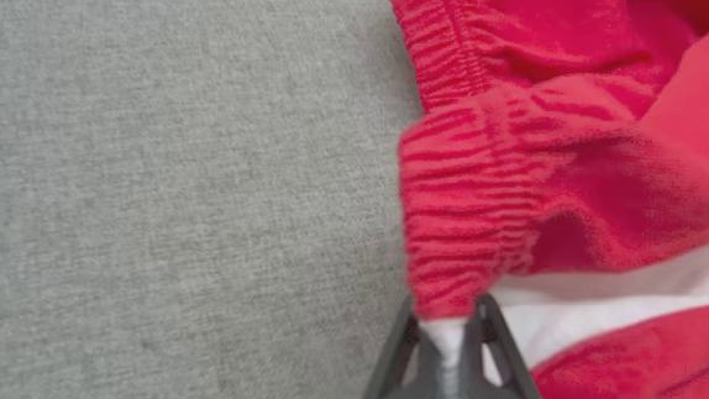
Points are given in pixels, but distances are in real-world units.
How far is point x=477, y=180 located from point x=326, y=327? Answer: Approx. 2.2 inches
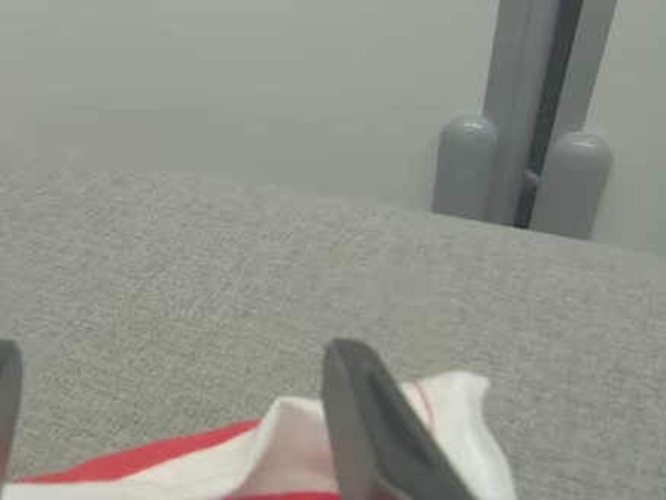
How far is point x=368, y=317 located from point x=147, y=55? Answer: Approx. 19.6 inches
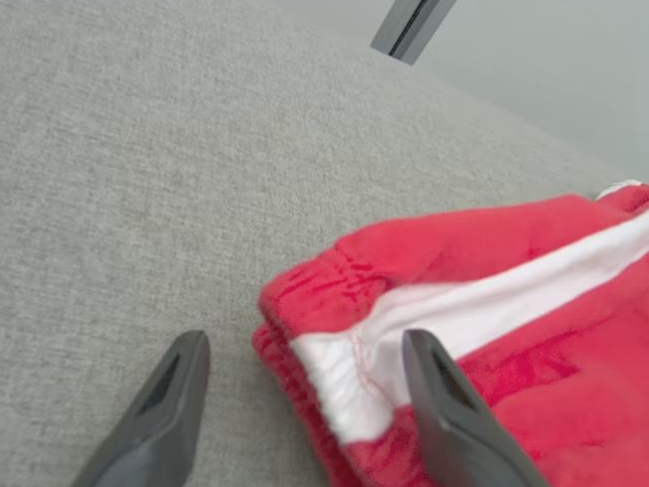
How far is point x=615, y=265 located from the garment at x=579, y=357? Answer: Approx. 1.3 inches
